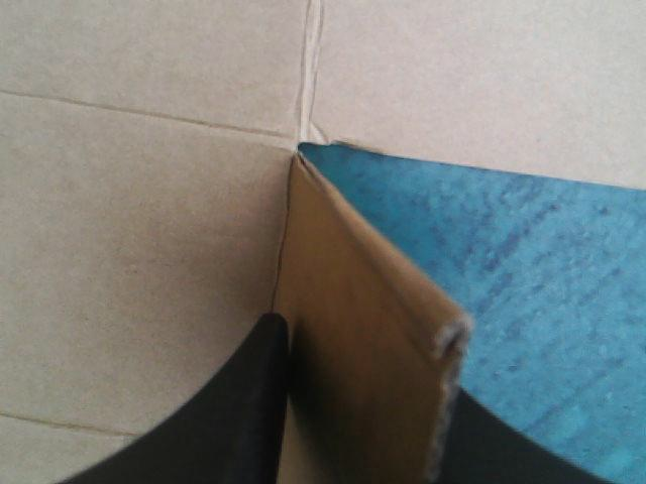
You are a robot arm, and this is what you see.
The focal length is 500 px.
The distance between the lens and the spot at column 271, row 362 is 3.7 inches.
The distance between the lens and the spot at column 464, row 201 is 5.5 inches.
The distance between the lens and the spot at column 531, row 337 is 5.9 inches.
